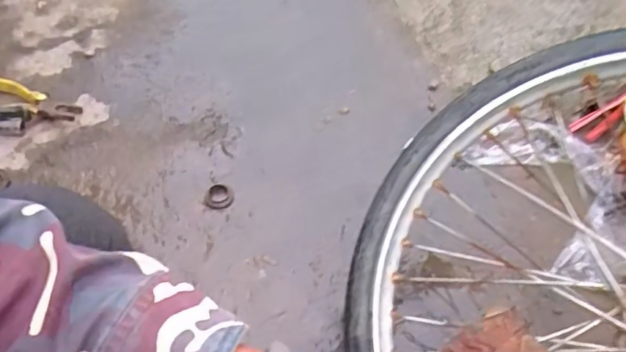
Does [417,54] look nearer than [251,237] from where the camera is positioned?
No

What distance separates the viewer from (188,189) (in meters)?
0.79

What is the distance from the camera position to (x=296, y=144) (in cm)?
83.7

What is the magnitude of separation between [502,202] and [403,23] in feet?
1.22

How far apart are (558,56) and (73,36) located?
2.503ft

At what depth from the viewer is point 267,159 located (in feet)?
2.67

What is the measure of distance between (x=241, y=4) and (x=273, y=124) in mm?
284

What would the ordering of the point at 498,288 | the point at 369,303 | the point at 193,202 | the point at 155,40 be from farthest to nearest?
1. the point at 155,40
2. the point at 193,202
3. the point at 498,288
4. the point at 369,303

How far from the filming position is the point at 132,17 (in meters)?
1.00

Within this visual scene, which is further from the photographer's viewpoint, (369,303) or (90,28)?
(90,28)

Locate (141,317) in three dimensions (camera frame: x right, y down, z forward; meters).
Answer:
(-0.084, 0.069, 0.276)

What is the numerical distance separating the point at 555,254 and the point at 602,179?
137 millimetres

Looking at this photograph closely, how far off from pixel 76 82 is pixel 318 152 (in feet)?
1.31

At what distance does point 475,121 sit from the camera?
0.60m

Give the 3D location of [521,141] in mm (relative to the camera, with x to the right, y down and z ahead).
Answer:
(298, -50, 809)

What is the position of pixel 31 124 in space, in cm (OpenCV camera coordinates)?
(-41.0, -7.5, 82.7)

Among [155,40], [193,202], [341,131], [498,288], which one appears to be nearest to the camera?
[498,288]

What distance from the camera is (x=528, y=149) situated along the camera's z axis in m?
0.81

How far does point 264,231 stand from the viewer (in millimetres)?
755

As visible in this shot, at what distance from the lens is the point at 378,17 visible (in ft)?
3.27

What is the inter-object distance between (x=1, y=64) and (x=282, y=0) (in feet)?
1.60

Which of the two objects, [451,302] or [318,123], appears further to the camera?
[318,123]

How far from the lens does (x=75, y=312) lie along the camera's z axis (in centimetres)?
27.3
